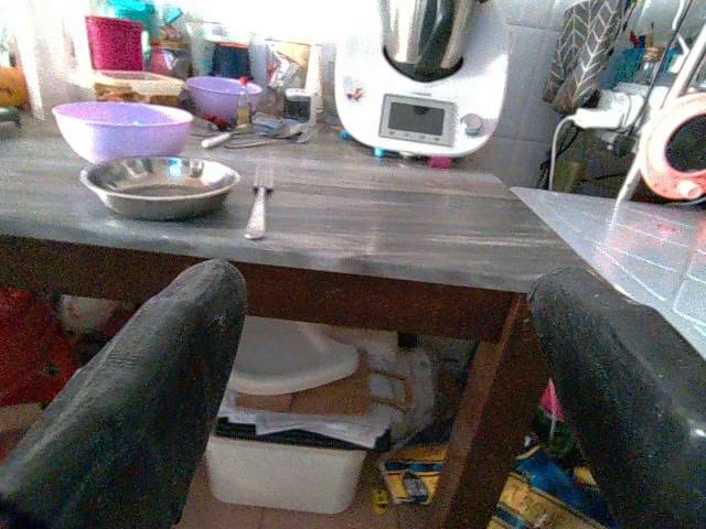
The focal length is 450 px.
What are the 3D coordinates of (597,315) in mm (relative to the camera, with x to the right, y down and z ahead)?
(43, 10, 76)

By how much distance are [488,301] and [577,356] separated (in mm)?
334

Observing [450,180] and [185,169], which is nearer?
[185,169]

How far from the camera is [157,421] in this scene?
62mm

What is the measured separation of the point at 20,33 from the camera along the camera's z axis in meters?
0.579

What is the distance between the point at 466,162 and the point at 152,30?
2.171ft

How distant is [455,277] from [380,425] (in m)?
0.517

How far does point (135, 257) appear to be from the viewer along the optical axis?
1.252ft

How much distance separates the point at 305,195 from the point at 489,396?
0.296 metres

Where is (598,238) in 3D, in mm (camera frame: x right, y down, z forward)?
(282, -20, 495)

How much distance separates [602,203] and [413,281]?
426mm

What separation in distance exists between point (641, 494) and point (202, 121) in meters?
0.806

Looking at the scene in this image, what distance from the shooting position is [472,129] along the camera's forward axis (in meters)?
0.713

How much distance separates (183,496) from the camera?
0.071m

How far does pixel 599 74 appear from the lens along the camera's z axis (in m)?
0.779

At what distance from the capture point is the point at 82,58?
0.614 metres

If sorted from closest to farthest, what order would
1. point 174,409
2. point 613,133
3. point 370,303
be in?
point 174,409 < point 370,303 < point 613,133

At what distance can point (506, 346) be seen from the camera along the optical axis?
433 mm

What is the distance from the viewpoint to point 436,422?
90.0 centimetres

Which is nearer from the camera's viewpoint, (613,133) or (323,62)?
(613,133)

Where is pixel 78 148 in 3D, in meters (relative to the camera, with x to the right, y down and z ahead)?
(-0.285, -0.114, 0.465)

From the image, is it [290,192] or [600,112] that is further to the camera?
[600,112]

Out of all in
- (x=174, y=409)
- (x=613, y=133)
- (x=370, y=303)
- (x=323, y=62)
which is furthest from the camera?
(x=323, y=62)
